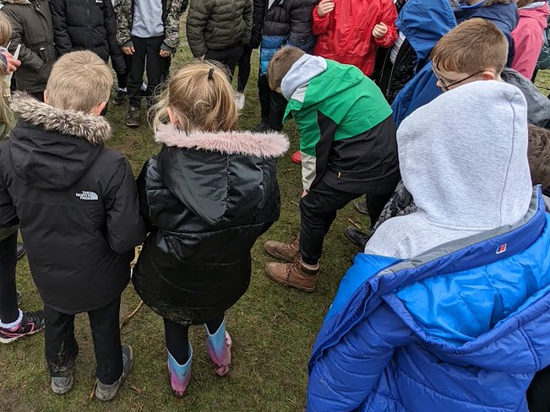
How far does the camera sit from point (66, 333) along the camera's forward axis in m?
2.30

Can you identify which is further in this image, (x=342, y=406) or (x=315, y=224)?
(x=315, y=224)

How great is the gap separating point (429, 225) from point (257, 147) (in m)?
0.64

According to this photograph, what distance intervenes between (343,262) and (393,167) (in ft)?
3.32

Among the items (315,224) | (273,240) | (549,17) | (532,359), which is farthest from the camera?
(549,17)

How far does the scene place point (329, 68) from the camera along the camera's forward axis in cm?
253

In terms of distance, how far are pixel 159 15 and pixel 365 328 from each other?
368 cm

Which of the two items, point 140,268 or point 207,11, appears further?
point 207,11

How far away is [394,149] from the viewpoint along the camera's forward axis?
2.78 m

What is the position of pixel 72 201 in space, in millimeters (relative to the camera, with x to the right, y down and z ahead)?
(-801, -14, 1785)

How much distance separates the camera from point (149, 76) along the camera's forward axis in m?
4.67

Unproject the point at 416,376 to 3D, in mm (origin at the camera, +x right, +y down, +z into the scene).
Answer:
(422, 524, 1698)

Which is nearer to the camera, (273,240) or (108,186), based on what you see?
(108,186)

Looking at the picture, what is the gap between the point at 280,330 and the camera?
305 cm

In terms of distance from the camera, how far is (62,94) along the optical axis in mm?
1734

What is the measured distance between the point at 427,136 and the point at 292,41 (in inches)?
110

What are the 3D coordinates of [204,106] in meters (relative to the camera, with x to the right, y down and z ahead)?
(-0.29, -0.40, 1.89)

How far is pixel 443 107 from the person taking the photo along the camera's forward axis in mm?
1602

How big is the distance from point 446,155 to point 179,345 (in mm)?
1519

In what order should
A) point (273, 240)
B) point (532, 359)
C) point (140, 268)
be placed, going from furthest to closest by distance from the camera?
1. point (273, 240)
2. point (140, 268)
3. point (532, 359)

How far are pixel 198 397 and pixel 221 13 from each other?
3.14 m

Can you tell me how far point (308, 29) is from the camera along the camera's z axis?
13.4ft

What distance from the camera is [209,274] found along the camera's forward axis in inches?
81.3
